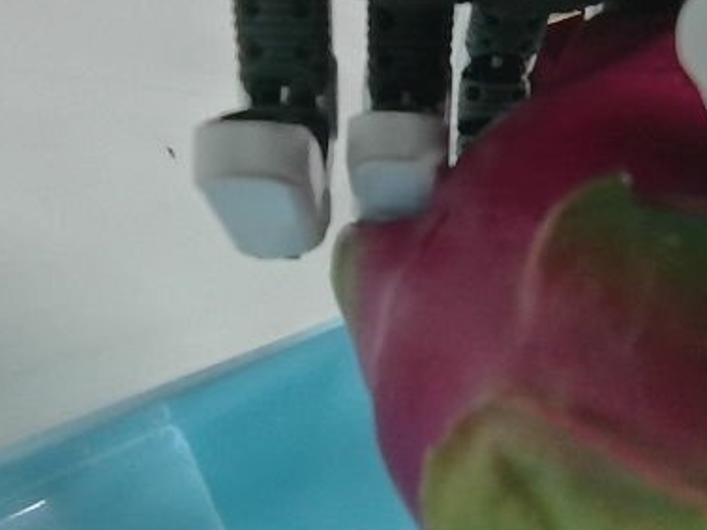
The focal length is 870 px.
Prompt: Which sits further from the lens, the spot at (6,266) or the spot at (546,278)?
Response: the spot at (6,266)

Prompt: If I drew a straight line from the spot at (404,418) to the spot at (456,353), how long would it be in centimetres?
Response: 1.2cm

Prompt: How far is the spot at (511,143) from where the picture was taken in centimetres?
Response: 10.4cm

Prompt: How far into the scene is the spot at (209,128), counting from the camera in centimetres?
Response: 13.3cm

Prompt: Find the depth of the spot at (456,353). Report lengths in centimetres.
Response: 10.1cm

